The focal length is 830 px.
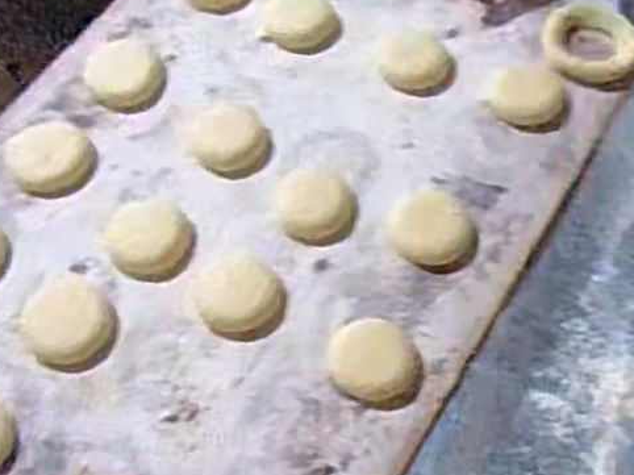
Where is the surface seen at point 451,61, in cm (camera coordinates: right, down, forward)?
(11.5, -14.7, 70.2)

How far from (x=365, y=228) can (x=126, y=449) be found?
22.5 cm

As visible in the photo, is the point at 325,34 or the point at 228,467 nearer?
the point at 228,467

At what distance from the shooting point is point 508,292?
1.939ft

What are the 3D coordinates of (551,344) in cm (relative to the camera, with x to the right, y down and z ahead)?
(16.7, 7.6, 57.1)

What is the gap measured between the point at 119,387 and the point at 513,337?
272 mm

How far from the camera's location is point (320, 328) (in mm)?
578

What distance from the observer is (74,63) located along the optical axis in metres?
0.72

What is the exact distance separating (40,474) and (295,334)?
0.18 meters

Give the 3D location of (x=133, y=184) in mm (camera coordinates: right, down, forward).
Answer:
(-137, -38, 657)

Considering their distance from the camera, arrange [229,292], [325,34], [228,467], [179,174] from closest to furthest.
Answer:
[228,467]
[229,292]
[179,174]
[325,34]

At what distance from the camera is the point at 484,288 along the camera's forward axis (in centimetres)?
59.0

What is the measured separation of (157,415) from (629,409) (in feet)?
1.04

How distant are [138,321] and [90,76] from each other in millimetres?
226

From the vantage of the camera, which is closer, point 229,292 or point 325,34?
point 229,292

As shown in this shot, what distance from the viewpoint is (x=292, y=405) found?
0.55 meters

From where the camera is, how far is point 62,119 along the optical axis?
2.263ft

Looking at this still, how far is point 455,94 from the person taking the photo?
2.243 ft

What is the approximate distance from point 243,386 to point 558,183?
28.4cm

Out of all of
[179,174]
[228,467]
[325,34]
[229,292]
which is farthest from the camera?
[325,34]

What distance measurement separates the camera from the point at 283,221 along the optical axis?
0.63 meters

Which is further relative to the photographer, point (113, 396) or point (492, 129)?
point (492, 129)

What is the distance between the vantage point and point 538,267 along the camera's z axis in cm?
60.3
